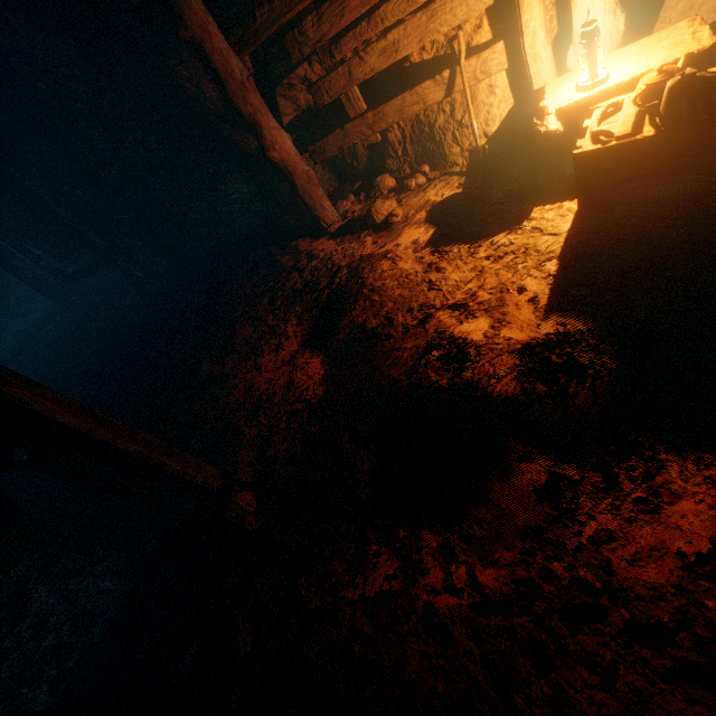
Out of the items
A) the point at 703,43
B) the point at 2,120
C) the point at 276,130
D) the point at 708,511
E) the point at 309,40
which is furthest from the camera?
the point at 2,120

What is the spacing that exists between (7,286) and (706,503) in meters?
18.6

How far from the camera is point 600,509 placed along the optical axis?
1.86m

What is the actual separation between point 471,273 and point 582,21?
7.31 ft

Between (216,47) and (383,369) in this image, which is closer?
(383,369)

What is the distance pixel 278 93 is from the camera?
486 cm

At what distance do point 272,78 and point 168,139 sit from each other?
90.8 inches

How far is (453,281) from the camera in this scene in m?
3.29

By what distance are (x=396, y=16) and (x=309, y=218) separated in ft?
9.95

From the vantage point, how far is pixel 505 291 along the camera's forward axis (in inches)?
110

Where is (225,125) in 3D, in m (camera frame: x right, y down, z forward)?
(-1.95, -3.41, 5.27)

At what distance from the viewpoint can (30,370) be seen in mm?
9898

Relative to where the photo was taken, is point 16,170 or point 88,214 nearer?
point 16,170

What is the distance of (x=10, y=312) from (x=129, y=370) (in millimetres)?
11623

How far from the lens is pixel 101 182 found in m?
6.55

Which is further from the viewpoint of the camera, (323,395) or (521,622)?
(323,395)

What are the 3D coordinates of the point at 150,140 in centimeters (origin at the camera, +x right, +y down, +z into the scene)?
(-339, -356, 585)

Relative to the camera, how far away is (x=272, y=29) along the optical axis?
149 inches

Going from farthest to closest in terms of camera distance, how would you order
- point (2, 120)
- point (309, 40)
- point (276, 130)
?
1. point (2, 120)
2. point (276, 130)
3. point (309, 40)

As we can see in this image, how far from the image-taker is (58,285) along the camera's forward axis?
10.3 m

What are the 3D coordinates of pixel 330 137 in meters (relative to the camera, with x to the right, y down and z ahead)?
(-0.35, -2.80, 4.53)

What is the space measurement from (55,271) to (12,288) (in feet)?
22.0

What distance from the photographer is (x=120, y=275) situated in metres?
9.59
